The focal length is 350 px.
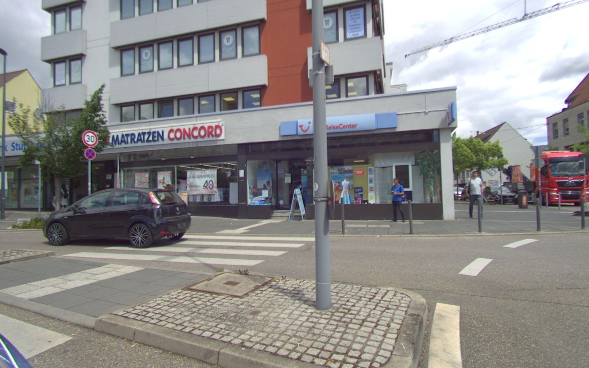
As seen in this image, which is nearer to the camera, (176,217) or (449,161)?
(176,217)

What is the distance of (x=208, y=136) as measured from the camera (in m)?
16.4

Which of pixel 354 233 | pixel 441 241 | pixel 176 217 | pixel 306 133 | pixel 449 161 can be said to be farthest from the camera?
pixel 306 133

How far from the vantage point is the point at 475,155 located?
1024 inches

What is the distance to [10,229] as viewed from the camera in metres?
13.1

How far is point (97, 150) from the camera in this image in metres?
14.5

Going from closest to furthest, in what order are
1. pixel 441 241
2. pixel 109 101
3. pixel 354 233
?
pixel 441 241, pixel 354 233, pixel 109 101

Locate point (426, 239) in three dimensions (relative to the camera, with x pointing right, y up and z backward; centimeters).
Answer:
(333, -136, -897)

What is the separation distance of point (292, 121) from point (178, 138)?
5814 mm

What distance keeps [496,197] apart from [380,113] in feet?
54.2

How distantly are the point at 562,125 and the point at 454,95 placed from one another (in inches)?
1682

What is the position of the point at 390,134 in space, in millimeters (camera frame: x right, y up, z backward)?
(3992, 2017, -14562)

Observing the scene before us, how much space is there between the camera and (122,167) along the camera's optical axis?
18.1m

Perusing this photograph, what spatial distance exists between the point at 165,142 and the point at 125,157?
3.22 m

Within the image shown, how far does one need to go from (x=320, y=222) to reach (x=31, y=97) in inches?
1409

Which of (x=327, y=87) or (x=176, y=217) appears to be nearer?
(x=327, y=87)

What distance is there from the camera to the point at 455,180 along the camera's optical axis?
1367cm

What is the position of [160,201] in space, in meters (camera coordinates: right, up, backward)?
(-3.74, -0.48, -9.58)

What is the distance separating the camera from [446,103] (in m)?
13.6

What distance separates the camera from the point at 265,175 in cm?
1654

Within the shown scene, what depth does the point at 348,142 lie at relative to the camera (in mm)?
15619

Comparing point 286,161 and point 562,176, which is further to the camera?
point 562,176

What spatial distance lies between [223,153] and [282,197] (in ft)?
12.7
